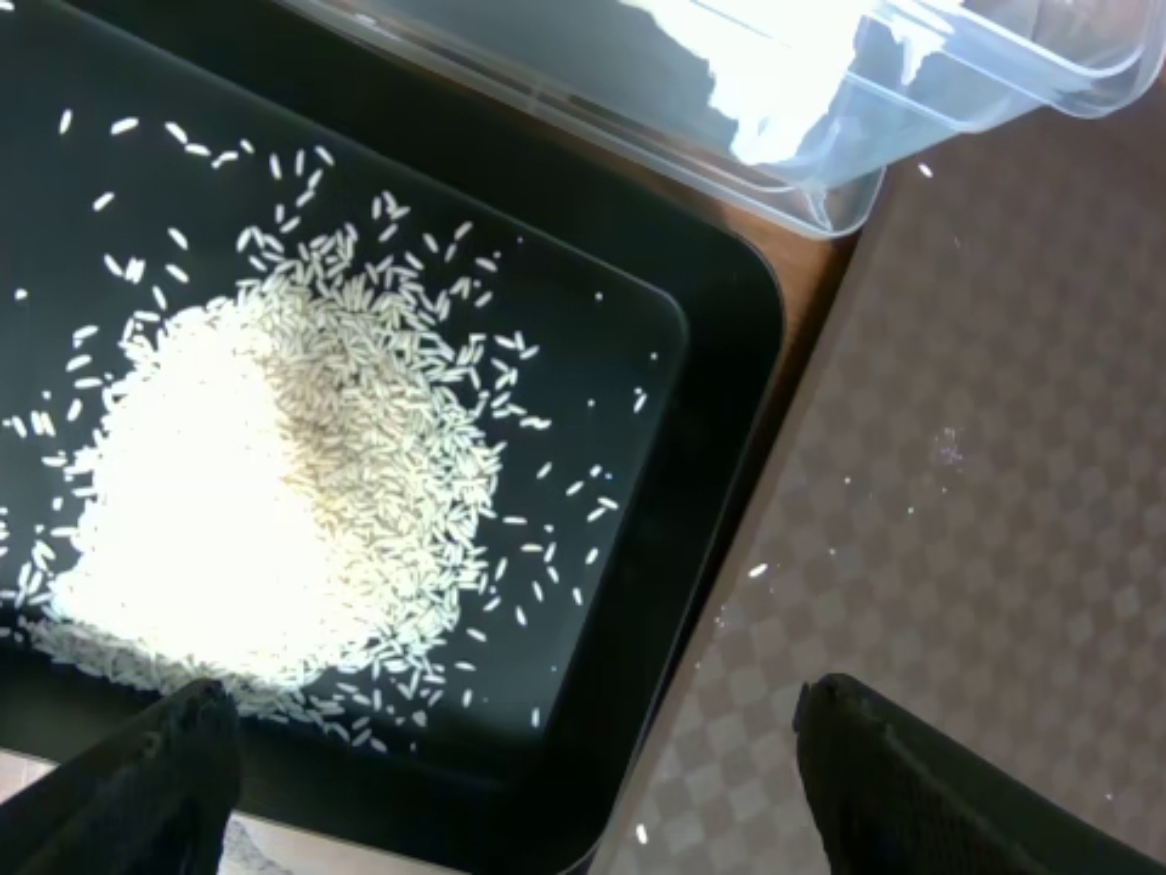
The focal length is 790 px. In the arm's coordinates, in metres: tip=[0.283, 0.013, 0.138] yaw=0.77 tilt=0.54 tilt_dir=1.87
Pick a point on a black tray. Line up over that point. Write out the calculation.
Black tray: pixel (499, 781)
Spot straight below the gripper: (379, 562)
Gap right in the picture ≈ 0.038 m
Gap up in the picture ≈ -0.069 m
Picture right, in the arm's axes = (cos(yaw), sin(yaw)) = (cos(0.77), sin(0.77)) = (0.718, 0.696)
Picture up, in the arm's axes = (-sin(yaw), cos(yaw)) = (-0.696, 0.718)
Move = gap right * picture right + gap up * picture up = 0.038 * (0.718, 0.696) + (-0.069) * (-0.696, 0.718) = (0.075, -0.023) m
New position = tip + move = (0.283, 0.013) + (0.075, -0.023) = (0.358, -0.010) m
Distance to move = sqrt(0.075^2 + (-0.023)^2) = 0.078 m
Lined up before the move (within 0.02 m)? 0.078 >= 0.02, so no
